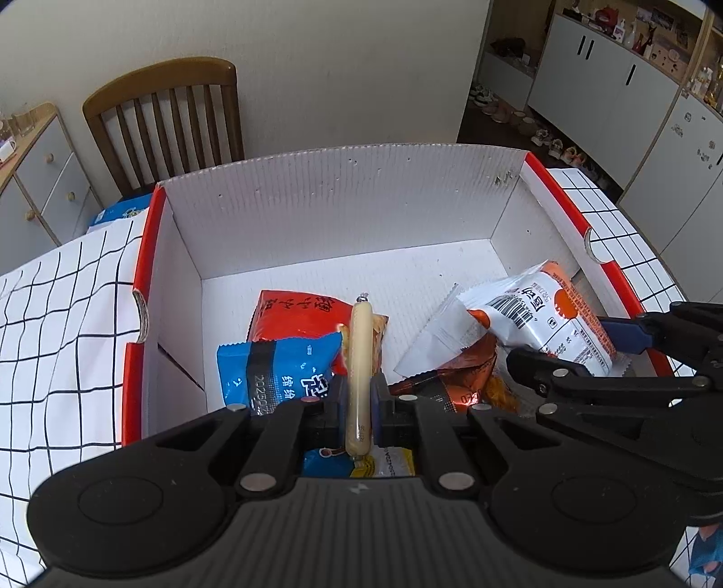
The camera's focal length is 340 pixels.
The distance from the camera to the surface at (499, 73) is 204.5 centimetres.
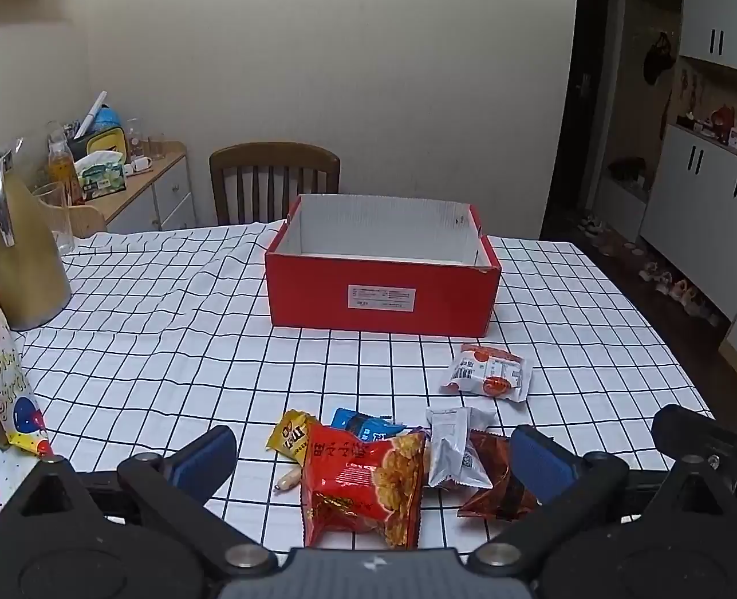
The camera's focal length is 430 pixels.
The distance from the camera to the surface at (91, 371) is 46.1 centimetres.
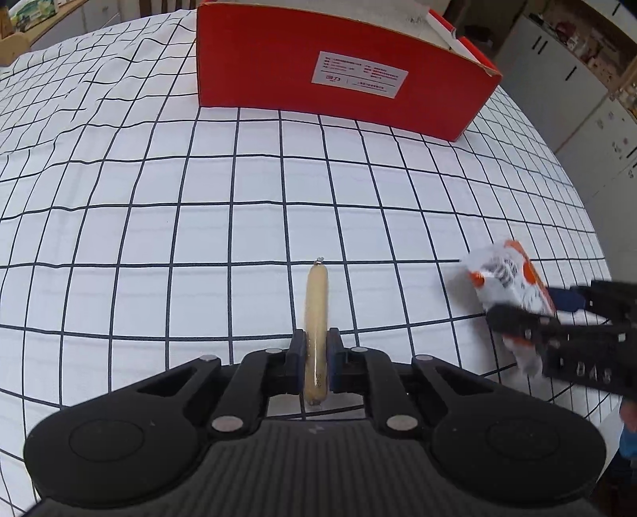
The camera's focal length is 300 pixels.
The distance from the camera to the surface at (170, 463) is 4.3 centimetres.
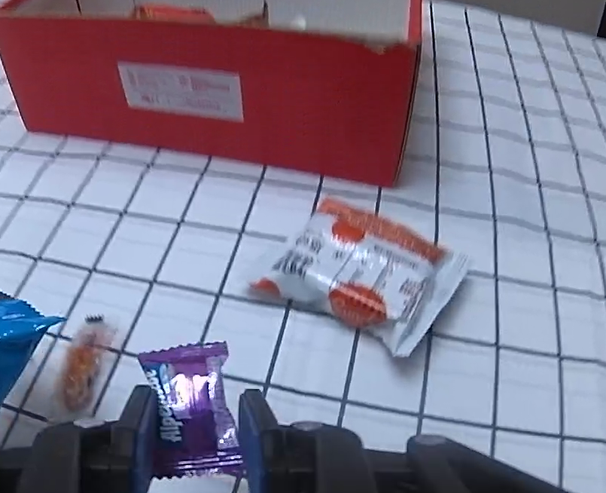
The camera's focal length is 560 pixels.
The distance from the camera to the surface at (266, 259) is 30.6 centimetres.
